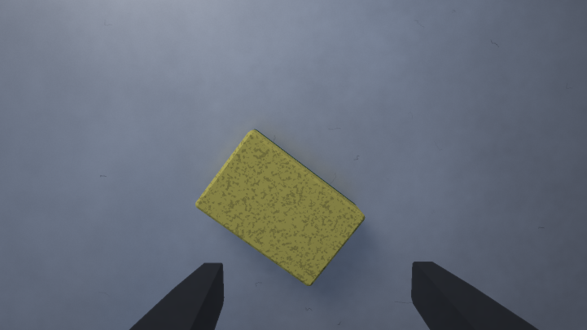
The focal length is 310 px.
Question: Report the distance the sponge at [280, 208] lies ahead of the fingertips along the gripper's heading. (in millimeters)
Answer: 90 mm

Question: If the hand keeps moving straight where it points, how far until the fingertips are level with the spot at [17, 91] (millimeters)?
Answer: 113 mm

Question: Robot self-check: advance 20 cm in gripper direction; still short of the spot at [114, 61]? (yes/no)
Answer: no

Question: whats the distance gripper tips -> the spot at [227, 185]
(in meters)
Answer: 0.103 m

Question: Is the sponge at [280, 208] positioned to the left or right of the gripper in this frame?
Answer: left

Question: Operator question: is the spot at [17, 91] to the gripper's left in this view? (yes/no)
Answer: yes

